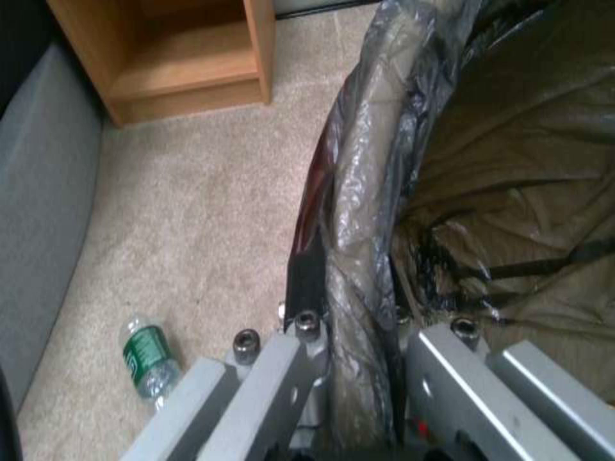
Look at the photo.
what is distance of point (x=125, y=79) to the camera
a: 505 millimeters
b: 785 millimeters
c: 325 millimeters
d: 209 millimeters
b
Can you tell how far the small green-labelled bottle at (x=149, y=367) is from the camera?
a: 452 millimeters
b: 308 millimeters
a
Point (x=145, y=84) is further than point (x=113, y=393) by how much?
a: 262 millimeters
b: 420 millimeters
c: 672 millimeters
a
